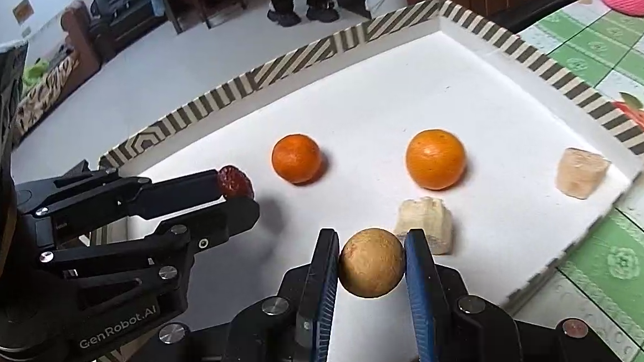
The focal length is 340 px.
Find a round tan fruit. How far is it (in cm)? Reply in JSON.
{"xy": [373, 259], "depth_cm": 10.7}
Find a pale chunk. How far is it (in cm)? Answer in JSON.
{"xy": [582, 171], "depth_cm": 16.6}
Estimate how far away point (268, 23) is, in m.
2.45
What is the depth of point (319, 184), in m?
0.21
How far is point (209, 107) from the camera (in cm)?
24.4
